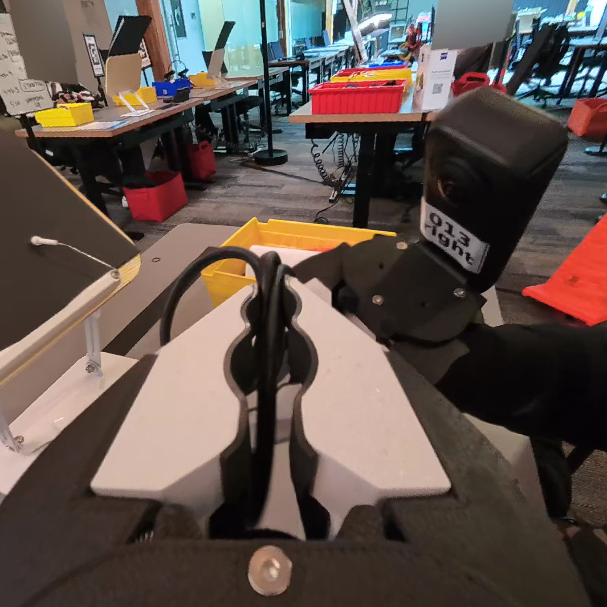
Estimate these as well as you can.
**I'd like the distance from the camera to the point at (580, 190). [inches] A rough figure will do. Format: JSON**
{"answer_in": 118}

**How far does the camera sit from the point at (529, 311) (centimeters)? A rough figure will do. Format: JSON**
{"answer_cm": 176}

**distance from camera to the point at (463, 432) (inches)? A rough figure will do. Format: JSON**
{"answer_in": 3}

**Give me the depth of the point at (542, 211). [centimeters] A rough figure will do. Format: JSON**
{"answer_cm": 269}

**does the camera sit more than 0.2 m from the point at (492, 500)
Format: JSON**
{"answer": false}

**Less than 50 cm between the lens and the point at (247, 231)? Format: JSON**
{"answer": false}

